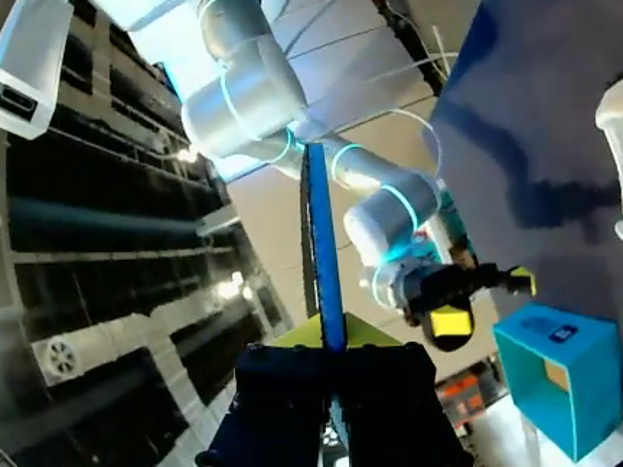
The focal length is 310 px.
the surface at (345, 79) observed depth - 2.21 m
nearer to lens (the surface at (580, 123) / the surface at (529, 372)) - The surface at (580, 123)
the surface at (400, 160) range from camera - 2.18 m
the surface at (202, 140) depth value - 0.41 m
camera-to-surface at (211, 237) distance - 7.01 m
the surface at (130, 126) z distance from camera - 5.47 m
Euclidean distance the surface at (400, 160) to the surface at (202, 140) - 2.00 m
